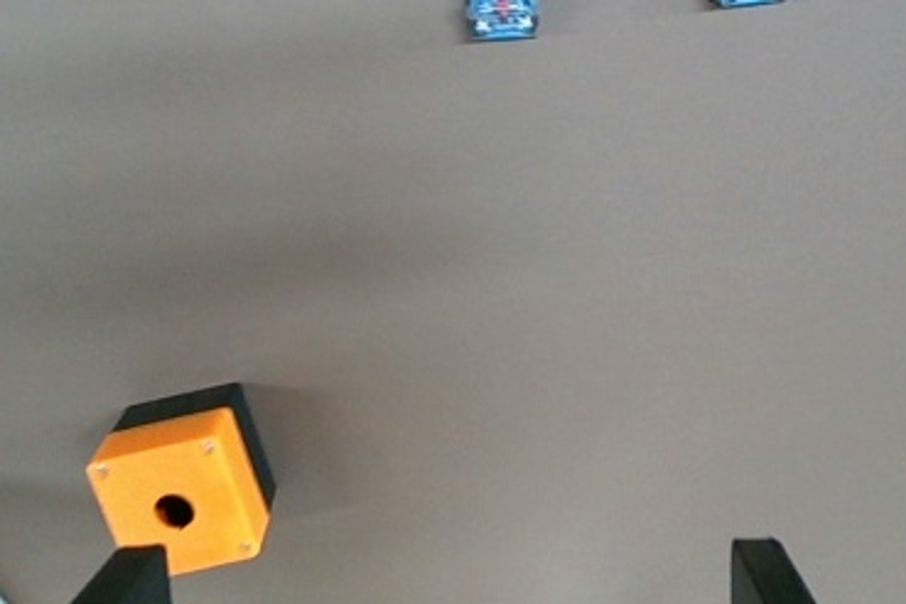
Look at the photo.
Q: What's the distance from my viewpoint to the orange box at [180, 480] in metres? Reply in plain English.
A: Its depth is about 0.504m.
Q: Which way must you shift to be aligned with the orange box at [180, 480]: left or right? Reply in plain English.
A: left
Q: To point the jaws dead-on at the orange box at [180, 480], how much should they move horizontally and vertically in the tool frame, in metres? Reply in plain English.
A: It's 0.164m to the left and 0.122m down.
